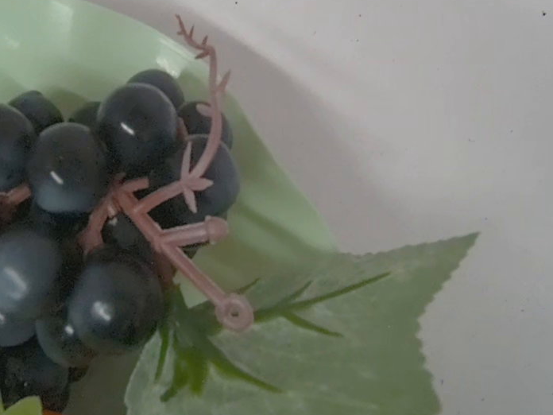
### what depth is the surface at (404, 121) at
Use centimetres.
25.3 cm

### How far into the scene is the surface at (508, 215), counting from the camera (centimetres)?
26.1 cm

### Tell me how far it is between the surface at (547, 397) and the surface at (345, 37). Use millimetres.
154 mm

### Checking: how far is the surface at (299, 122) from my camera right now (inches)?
9.3 in

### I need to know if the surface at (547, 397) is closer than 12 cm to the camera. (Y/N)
N

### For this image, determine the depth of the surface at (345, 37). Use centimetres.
25.4 cm

